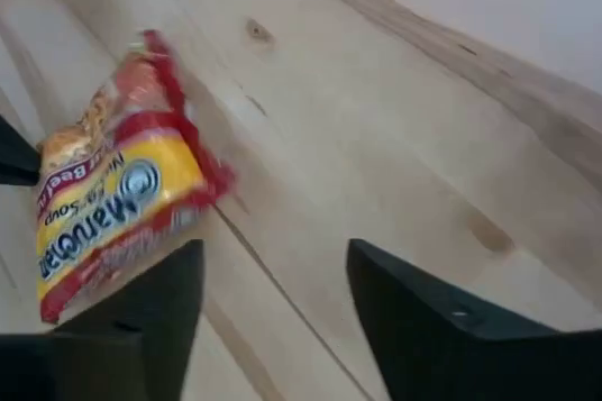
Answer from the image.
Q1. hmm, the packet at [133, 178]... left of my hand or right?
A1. From the hand's current position, the packet at [133, 178] is to the left.

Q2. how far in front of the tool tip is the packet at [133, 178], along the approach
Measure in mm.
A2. Along the gripper's pointing direction, the packet at [133, 178] lies ahead of the fingertips by 82 mm.

